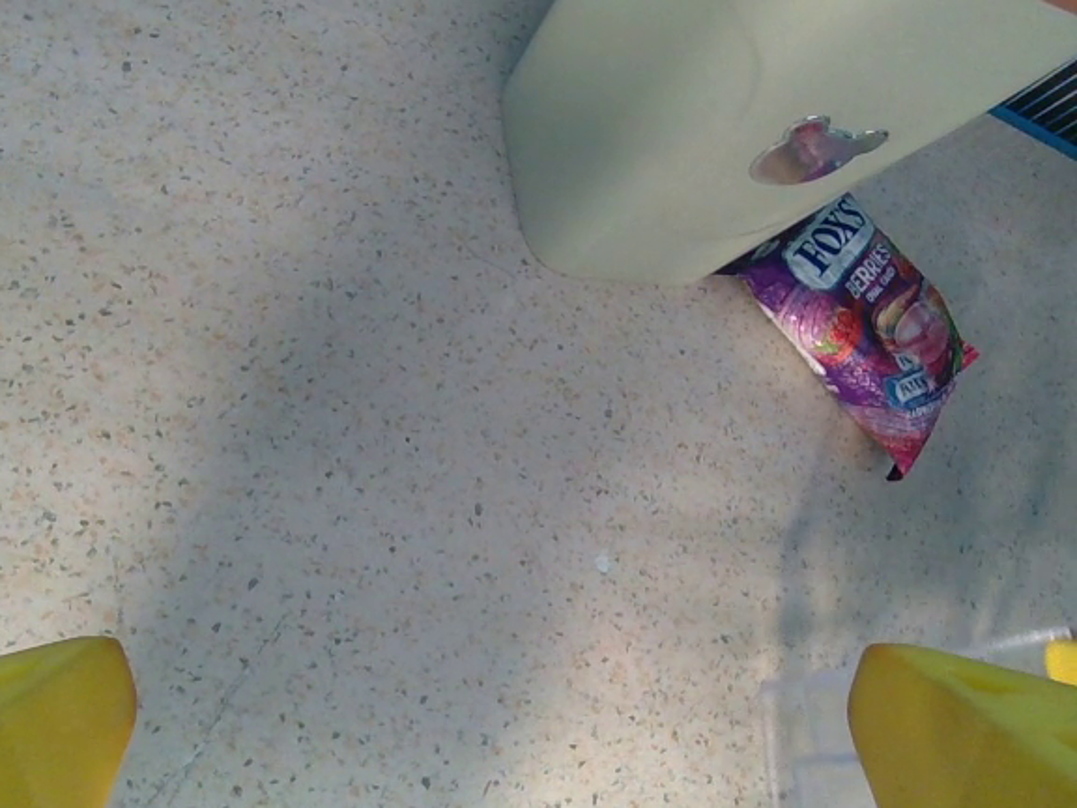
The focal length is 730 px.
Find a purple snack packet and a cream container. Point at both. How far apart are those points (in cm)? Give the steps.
Purple snack packet: at (862, 324), depth: about 39.3 cm
Cream container: at (722, 118), depth: about 25.3 cm
Gap in the image plane: about 13.5 cm
Depth gap = 39.3 - 25.3 = 14.0 cm
Straight-line distance = sqrt(gap in the image plane^2 + depth gap^2) = sqrt(13.5^2 + 14.0^2) = 19.4 cm
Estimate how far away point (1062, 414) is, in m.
0.517
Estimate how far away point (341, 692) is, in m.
0.263
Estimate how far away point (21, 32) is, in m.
0.282
